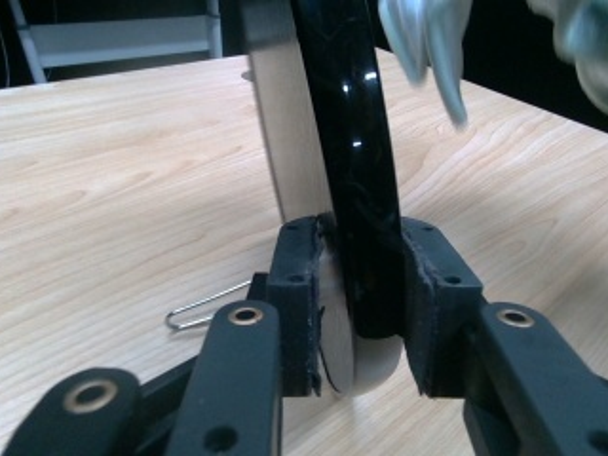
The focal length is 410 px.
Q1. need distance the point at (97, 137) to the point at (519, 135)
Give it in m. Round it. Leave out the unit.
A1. 0.42

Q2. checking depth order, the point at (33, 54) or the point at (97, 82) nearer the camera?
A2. point at (97, 82)

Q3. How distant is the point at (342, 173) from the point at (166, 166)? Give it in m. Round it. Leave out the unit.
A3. 0.29

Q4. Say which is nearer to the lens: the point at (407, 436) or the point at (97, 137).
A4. point at (407, 436)

